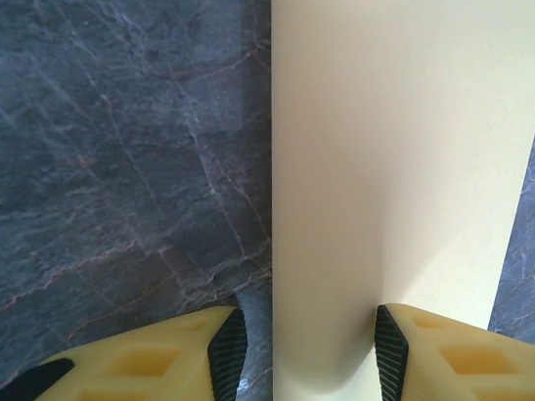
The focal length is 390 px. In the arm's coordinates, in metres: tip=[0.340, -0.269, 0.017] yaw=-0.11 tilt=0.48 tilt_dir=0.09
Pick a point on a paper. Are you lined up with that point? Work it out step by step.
Paper: pixel (412, 60)
Where the gripper would land: (302, 314)
Offset right in the image ≈ 0.029 m
Offset up in the image ≈ 0.060 m
Image right, in the arm's axes = (cos(yaw), sin(yaw)) = (cos(-0.11), sin(-0.11)) = (0.994, -0.110)
Image up, in the arm's axes = (-sin(yaw), cos(yaw)) = (0.110, 0.994)
Move = offset right · image right + offset up · image up = 0.029 · (0.994, -0.110) + 0.060 · (0.110, 0.994) = (0.035, 0.056) m
New position = tip + move = (0.340, -0.269) + (0.035, 0.056) = (0.375, -0.213) m
Length of the move = √(0.035² + 0.056²) = 0.066 m
Lined up (within 0.02 m)? 0.066 ≥ 0.02, so no
